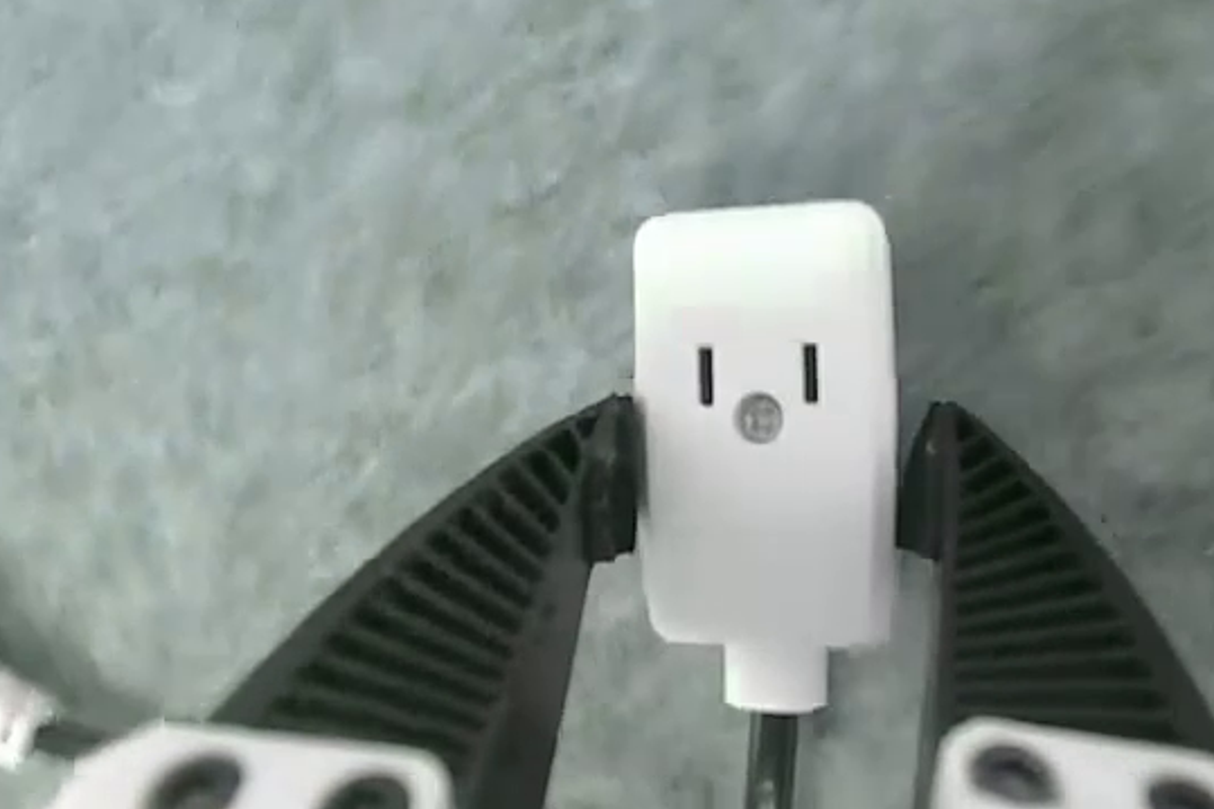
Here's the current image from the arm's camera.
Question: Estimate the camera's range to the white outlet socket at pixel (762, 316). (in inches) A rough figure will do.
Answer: 5

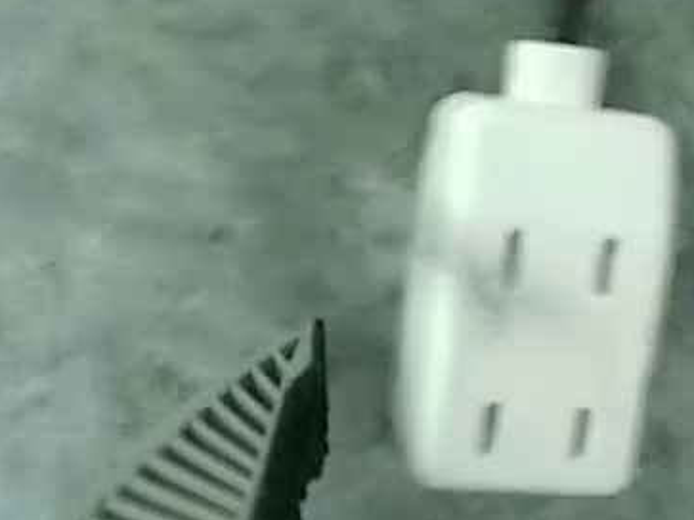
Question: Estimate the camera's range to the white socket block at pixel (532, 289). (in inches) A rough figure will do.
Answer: 4

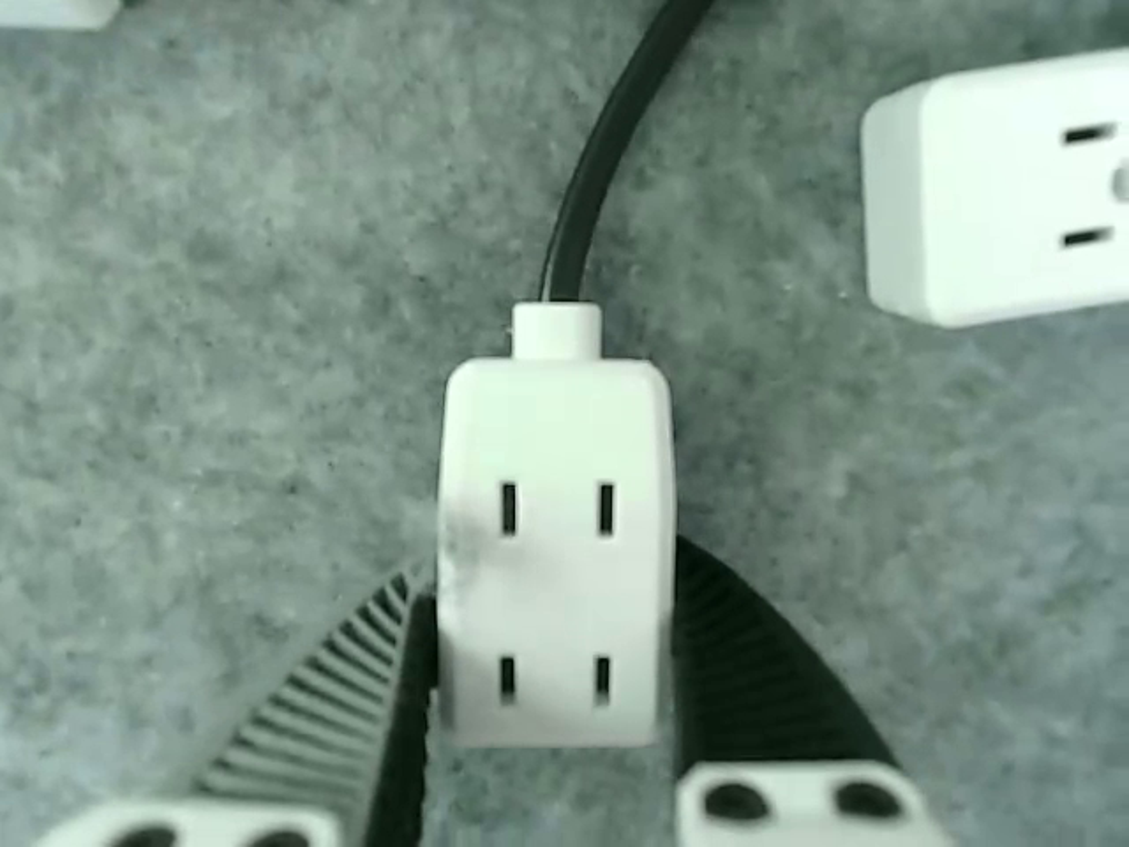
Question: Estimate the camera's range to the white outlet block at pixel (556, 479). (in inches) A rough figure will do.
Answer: 4

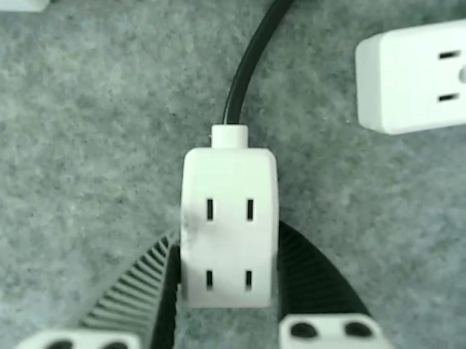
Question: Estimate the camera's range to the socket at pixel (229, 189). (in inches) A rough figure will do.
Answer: 4

